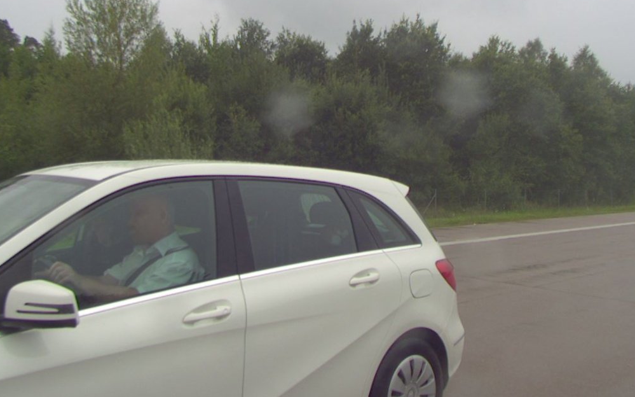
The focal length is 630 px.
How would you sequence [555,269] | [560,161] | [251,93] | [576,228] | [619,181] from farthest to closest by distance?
1. [619,181]
2. [560,161]
3. [251,93]
4. [576,228]
5. [555,269]

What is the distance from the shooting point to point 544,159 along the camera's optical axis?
50063mm

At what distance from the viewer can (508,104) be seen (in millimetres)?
52832

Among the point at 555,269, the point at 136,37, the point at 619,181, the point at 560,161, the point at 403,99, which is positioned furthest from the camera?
the point at 619,181

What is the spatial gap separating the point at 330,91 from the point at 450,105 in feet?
46.6

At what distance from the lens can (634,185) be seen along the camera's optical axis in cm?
6550

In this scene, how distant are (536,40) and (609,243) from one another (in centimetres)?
6557

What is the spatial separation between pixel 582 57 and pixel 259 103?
5405 cm

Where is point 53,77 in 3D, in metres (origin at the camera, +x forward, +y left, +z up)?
(24.57, 10.59, 4.66)

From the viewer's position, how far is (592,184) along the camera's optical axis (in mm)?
56203

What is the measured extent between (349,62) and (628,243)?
37769 mm

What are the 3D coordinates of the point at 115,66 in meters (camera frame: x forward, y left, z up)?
(22.93, 7.52, 4.72)

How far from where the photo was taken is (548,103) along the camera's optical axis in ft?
166

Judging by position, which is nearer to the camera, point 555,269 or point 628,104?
point 555,269

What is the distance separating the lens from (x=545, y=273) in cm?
975

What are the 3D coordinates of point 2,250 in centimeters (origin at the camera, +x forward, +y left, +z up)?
(325, 167, -26)

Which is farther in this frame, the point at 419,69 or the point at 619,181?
the point at 619,181

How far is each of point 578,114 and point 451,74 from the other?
15.2 metres

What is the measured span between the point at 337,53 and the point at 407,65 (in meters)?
5.79

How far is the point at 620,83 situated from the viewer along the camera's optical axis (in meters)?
73.0

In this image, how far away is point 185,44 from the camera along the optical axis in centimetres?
4925

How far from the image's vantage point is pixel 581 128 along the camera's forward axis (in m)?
57.7
